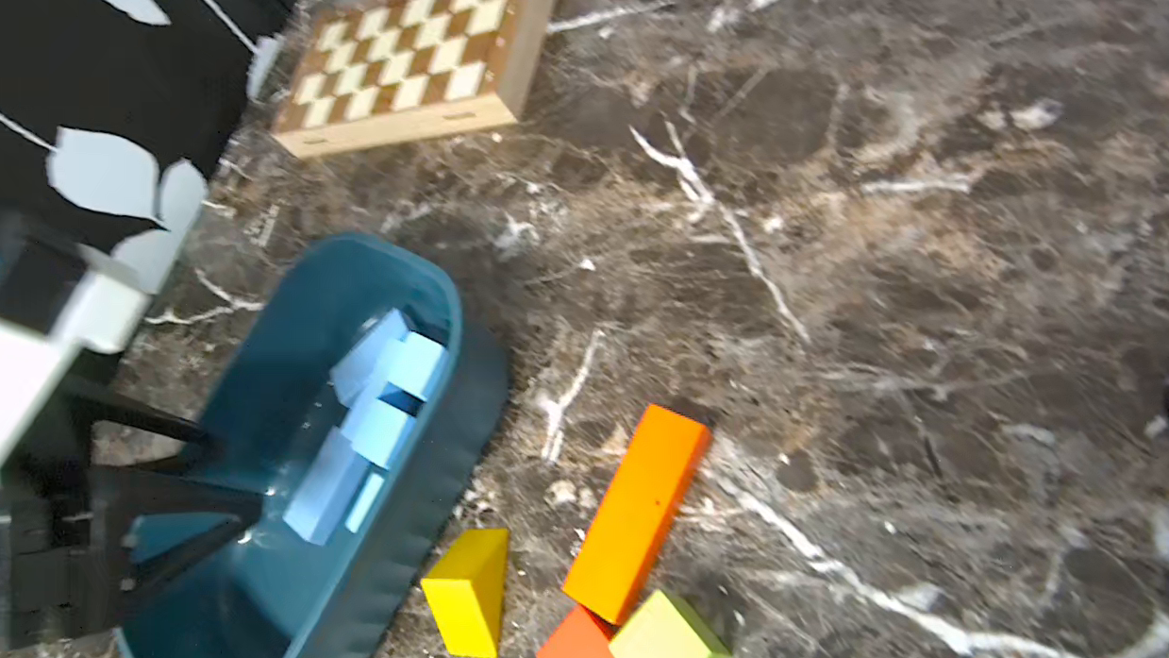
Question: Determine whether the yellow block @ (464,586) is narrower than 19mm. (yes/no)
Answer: no

